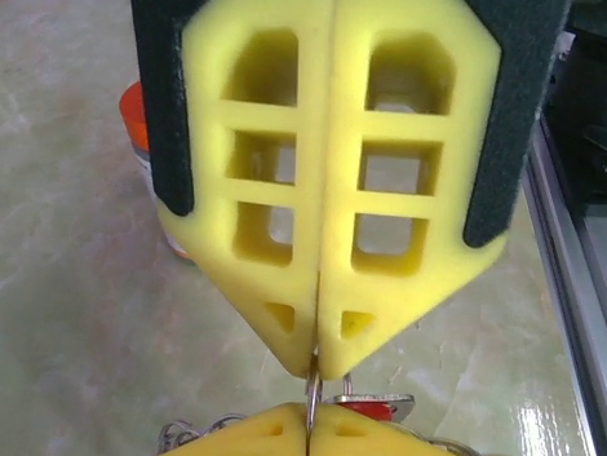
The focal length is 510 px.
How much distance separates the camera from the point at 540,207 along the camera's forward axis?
0.356 m

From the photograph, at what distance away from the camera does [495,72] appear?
0.205 ft

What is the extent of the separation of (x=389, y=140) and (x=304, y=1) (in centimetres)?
2.0

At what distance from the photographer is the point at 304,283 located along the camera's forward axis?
79 mm

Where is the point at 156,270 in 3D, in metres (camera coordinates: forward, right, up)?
(0.324, -0.094, -0.027)

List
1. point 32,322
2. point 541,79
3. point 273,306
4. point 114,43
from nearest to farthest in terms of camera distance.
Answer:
point 541,79, point 273,306, point 32,322, point 114,43

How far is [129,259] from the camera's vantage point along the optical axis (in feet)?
1.090

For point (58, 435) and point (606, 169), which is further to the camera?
point (606, 169)

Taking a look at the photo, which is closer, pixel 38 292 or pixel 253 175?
pixel 253 175

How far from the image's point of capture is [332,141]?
69 millimetres

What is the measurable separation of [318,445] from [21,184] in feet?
1.295

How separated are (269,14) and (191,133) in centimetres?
2.0

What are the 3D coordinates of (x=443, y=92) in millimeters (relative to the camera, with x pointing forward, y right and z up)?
(70, 19, 19)

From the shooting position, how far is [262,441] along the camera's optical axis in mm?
74

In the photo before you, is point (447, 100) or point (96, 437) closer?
point (447, 100)

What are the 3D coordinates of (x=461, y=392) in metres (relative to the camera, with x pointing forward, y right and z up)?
(0.255, 0.080, -0.083)

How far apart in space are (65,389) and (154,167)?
24.0cm

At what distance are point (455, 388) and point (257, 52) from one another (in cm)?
22.8

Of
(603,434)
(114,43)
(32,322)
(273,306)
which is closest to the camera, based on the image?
(273,306)

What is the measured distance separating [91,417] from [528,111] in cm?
26.3

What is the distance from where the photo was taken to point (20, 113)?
0.465m

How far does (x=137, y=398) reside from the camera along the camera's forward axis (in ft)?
0.864

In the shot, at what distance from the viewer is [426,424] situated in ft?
0.801
